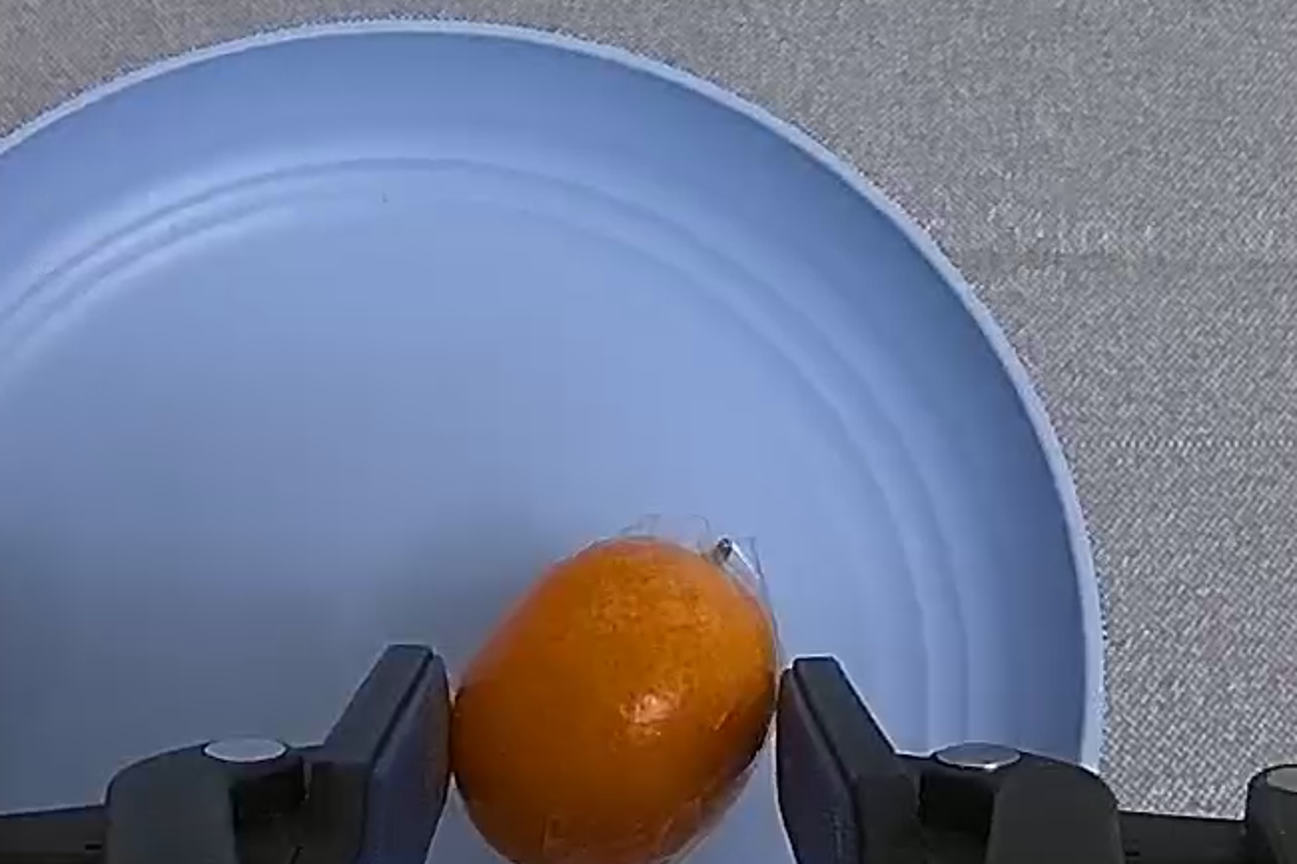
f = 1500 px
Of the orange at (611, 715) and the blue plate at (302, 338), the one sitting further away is the blue plate.
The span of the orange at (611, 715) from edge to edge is 2.8 centimetres.
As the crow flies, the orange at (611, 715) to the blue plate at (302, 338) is 11.6 centimetres.
